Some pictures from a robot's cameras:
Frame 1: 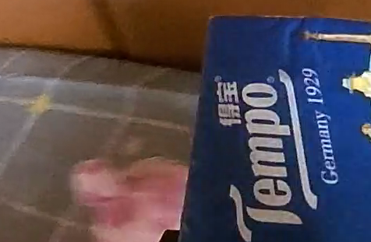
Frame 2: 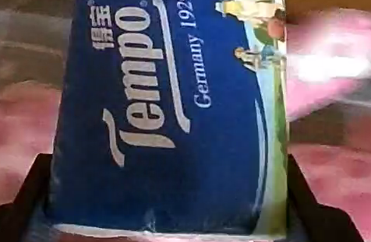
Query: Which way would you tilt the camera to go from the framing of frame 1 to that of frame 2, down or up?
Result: Down
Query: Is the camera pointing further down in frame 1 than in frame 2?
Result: No
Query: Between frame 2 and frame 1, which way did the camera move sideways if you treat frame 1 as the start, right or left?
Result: Right
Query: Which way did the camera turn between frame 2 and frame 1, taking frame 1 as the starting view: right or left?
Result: Right
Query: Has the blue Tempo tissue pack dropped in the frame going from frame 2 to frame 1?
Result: Yes
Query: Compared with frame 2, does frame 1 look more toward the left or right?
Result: Left
